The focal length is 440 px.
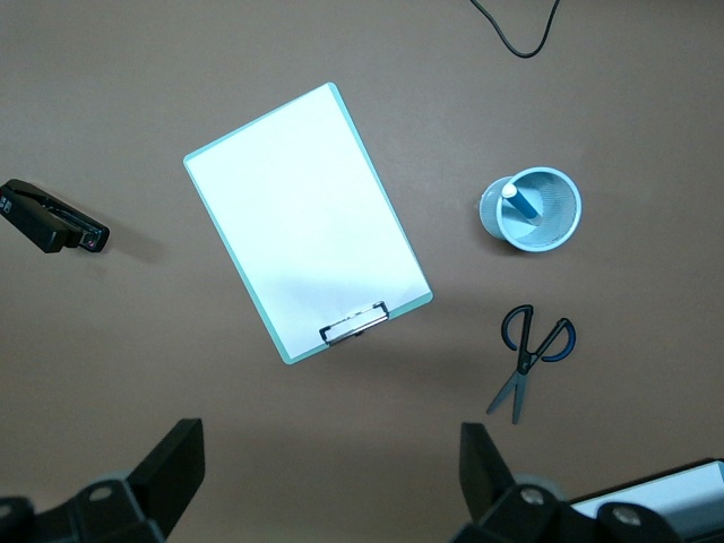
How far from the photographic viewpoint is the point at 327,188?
1.859 ft

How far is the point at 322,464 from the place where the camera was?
615mm

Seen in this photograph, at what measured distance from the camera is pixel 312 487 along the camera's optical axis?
0.621 meters

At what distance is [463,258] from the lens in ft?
1.870

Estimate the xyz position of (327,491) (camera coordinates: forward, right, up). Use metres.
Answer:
(0.620, -0.053, -0.311)

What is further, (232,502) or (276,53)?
(232,502)

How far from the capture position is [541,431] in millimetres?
592

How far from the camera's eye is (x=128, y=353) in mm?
611

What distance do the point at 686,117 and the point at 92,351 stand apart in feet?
2.760

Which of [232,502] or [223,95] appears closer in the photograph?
[223,95]

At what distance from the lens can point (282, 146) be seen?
1.849 feet

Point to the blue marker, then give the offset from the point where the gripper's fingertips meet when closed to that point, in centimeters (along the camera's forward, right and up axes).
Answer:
[514, 196], offset (31.7, 17.5, 14.5)

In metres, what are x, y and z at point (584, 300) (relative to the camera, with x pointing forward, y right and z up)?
(0.568, 0.286, -0.035)

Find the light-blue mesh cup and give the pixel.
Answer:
[567, 226]

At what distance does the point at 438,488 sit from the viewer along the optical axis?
0.610 m

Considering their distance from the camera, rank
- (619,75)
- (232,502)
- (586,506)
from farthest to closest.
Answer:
(232,502), (586,506), (619,75)

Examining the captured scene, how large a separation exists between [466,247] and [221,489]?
0.489 m

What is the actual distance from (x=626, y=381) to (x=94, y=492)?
0.636 m

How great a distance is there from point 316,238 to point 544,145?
1.026ft
